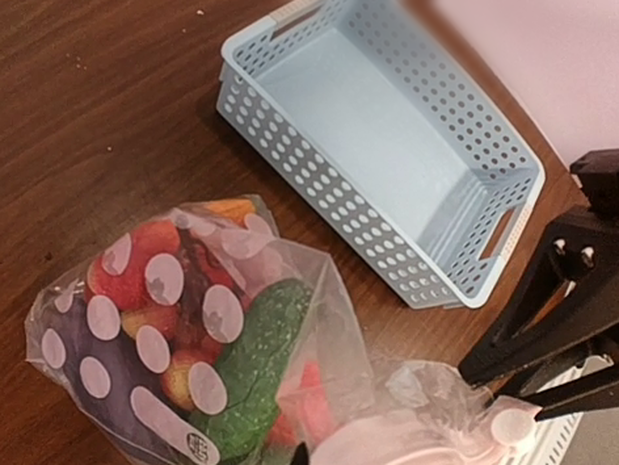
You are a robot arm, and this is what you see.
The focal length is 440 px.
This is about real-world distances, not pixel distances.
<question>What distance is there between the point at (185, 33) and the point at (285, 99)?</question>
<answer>12.3 centimetres.</answer>
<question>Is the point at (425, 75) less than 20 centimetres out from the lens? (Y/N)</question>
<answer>N.</answer>
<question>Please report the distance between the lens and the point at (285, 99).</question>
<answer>42.1 centimetres.</answer>
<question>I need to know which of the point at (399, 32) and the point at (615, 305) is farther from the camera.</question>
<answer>The point at (399, 32).</answer>
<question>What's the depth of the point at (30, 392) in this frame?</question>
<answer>26.9 centimetres.</answer>
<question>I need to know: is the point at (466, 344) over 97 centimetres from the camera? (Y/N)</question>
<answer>N.</answer>
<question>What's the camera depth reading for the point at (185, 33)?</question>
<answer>40.0 centimetres.</answer>
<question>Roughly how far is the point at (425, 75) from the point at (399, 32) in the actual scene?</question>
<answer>5.5 centimetres.</answer>
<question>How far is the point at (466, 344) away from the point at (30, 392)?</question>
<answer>40.3 centimetres.</answer>
